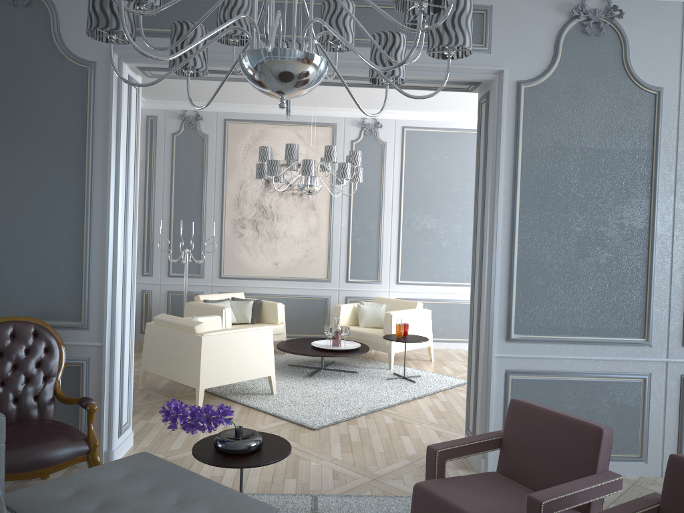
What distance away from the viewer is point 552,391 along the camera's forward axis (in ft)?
10.9

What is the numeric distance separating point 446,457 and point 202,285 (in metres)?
4.92

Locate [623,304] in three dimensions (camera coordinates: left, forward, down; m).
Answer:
(-1.57, 3.31, 0.33)

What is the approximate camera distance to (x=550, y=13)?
10.7 ft

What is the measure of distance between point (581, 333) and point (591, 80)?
1.41 m

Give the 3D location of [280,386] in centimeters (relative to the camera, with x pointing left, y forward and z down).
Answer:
(52, 496, 117)

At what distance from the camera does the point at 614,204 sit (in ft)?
10.8

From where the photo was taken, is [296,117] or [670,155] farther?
[296,117]

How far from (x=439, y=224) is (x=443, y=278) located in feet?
2.06

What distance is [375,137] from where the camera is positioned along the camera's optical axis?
22.6ft

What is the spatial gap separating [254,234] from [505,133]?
13.4 feet

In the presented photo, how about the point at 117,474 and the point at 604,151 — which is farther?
the point at 604,151

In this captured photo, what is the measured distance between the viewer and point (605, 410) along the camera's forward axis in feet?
10.9

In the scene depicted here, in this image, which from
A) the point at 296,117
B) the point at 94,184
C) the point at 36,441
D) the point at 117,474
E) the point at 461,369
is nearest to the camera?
the point at 117,474

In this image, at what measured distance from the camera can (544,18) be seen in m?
3.26

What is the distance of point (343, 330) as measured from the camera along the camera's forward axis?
18.1ft

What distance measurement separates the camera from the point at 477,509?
2.06m

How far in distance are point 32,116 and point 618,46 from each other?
3218 millimetres

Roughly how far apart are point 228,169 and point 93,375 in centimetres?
394

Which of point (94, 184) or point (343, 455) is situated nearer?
point (94, 184)

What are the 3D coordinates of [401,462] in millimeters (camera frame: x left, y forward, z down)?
(-341, 3419, 1249)

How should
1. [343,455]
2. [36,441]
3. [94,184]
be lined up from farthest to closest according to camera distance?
[343,455] > [94,184] > [36,441]

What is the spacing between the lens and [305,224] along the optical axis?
6.87 m
